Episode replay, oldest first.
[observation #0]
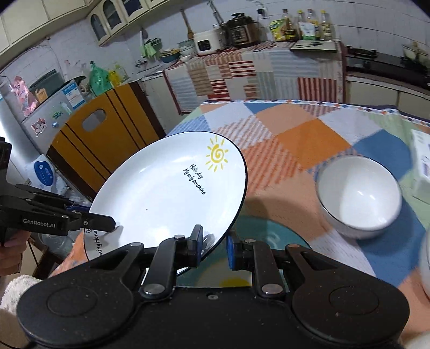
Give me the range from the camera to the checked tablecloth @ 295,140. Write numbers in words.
thirty-eight centimetres
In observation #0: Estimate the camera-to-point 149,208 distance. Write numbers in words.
twenty-one centimetres
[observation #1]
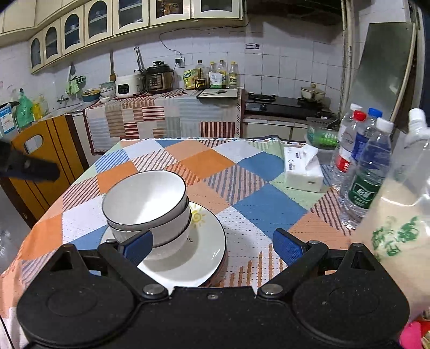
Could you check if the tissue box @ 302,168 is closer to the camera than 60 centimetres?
yes
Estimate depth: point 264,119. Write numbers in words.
one hundred thirty-three centimetres
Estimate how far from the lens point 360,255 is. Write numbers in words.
seven centimetres
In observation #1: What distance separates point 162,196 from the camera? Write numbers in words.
twenty-nine centimetres
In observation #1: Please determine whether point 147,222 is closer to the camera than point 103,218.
yes
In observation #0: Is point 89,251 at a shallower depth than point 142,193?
yes
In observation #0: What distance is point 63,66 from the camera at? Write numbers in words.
one hundred forty-three centimetres
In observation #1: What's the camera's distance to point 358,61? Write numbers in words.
seventy-nine centimetres
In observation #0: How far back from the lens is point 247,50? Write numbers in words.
one hundred eight centimetres
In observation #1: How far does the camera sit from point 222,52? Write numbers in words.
one hundred forty-three centimetres
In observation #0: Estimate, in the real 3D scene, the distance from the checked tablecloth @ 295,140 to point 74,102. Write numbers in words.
one hundred twenty-nine centimetres
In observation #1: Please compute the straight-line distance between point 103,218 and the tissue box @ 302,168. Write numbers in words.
forty-seven centimetres
